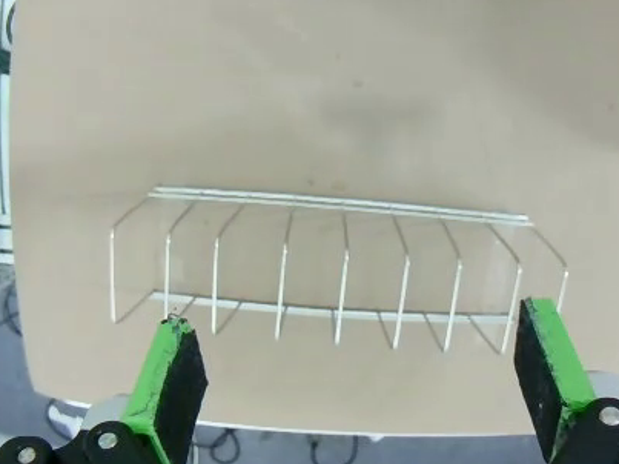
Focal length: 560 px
what is distance of point (541, 280) to the camera
(in centimetres) Just the number.
42.6
Let me know the depth of point (148, 80). (in centimetres) Just the number.
42.3
How far would I have to move to get from point (320, 372) to point (157, 291) in a straight line (centimetres)? Just the number.
15.2
